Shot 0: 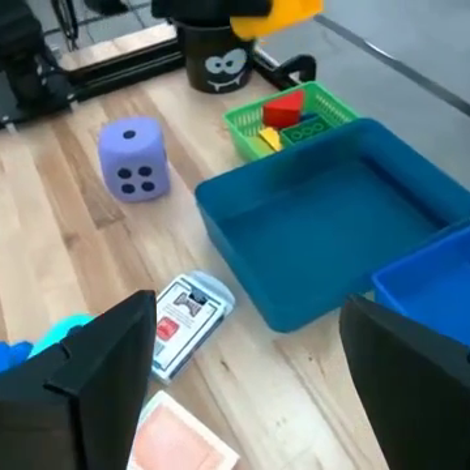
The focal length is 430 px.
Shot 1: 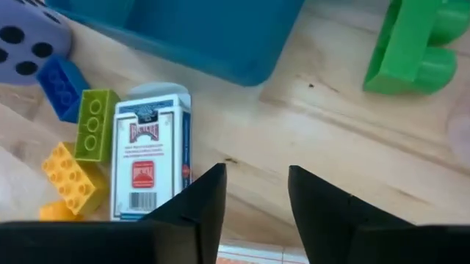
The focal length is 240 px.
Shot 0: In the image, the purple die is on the left.
